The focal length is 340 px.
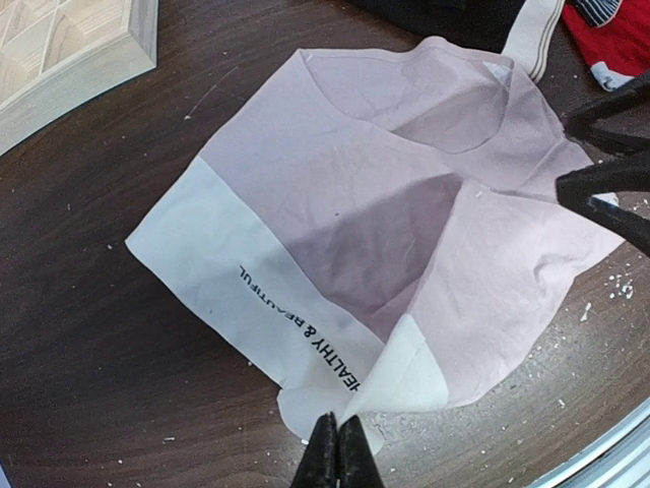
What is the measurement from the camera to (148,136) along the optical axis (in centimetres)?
21.3

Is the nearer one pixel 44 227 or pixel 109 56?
pixel 109 56

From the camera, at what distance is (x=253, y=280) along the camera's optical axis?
0.649ft

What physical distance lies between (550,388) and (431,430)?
8.9 cm

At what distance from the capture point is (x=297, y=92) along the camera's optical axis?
0.211 m

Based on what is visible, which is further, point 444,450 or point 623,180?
point 444,450

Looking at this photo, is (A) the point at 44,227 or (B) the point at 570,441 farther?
(A) the point at 44,227

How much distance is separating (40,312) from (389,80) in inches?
12.65

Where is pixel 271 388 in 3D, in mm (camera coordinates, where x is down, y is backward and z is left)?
(82, -194, 38)

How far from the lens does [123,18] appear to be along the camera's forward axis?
17.2 cm

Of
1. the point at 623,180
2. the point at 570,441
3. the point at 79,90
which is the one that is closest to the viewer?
the point at 623,180

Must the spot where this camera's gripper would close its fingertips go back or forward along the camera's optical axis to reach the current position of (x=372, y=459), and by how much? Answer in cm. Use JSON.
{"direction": "back", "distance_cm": 2.4}

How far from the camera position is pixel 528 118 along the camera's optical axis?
0.204 meters

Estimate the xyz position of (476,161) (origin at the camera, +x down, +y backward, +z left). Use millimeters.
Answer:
(-61, -205, -93)

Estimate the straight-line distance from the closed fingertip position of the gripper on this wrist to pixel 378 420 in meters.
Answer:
0.112

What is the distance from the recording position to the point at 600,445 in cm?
19.6

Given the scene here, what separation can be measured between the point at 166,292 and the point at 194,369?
0.053 m

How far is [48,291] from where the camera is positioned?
203mm

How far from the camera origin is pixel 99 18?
216mm

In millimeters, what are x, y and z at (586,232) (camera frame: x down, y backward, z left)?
(-14, -176, -160)

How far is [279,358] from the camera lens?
19.4cm

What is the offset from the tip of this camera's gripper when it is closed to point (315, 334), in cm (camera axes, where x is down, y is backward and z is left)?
(-0.7, -9.2, 1.2)

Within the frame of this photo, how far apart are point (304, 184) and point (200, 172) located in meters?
0.067

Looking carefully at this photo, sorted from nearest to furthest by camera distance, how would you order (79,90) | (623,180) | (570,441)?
(623,180) → (570,441) → (79,90)

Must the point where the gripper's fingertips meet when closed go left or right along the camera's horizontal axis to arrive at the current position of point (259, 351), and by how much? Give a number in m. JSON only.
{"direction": "left", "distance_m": 0.046}

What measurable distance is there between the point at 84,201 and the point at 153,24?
0.520 ft

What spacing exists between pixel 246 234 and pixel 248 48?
143mm
